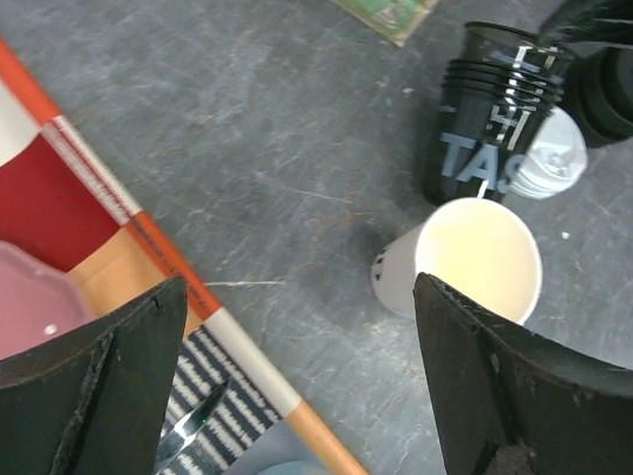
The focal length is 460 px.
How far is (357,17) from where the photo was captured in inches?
16.58

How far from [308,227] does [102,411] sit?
300 millimetres

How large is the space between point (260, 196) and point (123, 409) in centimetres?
28.8

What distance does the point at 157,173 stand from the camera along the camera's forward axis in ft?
1.176

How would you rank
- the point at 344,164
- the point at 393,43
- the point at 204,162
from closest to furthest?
1. the point at 204,162
2. the point at 344,164
3. the point at 393,43

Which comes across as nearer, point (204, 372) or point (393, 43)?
point (204, 372)

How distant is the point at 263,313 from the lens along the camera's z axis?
14.29 inches

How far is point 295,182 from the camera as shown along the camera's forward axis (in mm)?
386

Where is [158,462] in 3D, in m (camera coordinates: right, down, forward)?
(-0.111, 0.159, 0.326)

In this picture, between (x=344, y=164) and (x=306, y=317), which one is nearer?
(x=306, y=317)

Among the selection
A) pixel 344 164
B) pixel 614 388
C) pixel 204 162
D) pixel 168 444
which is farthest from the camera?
pixel 344 164

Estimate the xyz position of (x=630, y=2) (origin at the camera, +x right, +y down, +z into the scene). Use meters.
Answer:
(0.173, -0.129, 0.254)

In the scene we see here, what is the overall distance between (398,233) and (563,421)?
340 millimetres

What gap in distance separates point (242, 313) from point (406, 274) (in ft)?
0.444

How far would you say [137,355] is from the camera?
0.105m

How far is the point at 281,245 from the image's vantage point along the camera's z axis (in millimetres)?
375

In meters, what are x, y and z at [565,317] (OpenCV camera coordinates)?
(0.229, 0.073, 0.431)

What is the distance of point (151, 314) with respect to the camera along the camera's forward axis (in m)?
0.115

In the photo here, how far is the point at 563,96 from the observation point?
1.467 feet

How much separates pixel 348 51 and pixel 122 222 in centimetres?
24.8

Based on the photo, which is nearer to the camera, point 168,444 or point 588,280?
point 168,444

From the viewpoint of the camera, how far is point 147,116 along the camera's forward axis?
0.363 metres

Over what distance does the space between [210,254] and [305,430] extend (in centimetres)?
15.0
